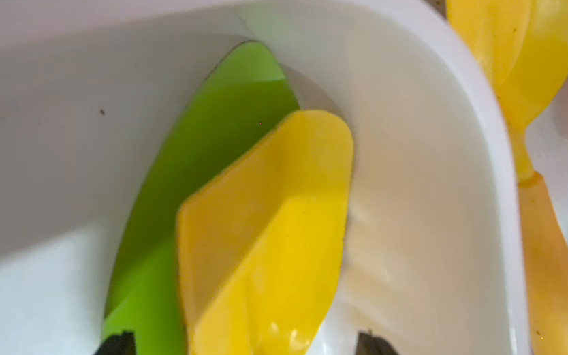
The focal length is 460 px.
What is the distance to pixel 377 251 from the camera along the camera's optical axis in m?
0.140

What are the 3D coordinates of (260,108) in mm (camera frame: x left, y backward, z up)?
(6, -117, 17)

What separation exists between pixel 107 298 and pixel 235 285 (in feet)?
0.115

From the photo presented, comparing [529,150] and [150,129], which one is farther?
[529,150]

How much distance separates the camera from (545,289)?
202 millimetres

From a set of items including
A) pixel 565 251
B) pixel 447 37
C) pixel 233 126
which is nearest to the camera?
pixel 447 37

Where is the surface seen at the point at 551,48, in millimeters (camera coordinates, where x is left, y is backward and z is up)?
(-100, -178, 47)

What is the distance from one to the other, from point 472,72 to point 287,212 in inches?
2.14

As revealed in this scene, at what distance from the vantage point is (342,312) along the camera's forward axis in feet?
0.542

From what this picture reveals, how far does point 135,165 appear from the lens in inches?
4.90

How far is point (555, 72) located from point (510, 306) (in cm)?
11.3

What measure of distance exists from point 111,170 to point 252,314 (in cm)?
5.2

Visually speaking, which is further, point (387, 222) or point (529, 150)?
point (529, 150)

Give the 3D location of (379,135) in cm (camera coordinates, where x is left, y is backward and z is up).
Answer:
(-2.4, -11.8, 1.1)

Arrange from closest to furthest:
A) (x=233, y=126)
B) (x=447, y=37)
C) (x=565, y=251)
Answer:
(x=447, y=37)
(x=233, y=126)
(x=565, y=251)

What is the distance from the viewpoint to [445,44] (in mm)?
84

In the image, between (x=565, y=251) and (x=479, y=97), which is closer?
(x=479, y=97)

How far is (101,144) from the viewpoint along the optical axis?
0.119 meters

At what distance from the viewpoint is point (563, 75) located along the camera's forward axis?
0.185m

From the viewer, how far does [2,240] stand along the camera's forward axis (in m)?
0.113

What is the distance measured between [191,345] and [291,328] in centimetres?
3.6

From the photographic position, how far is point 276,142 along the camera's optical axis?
0.111 m

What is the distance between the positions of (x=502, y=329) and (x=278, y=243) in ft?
0.172
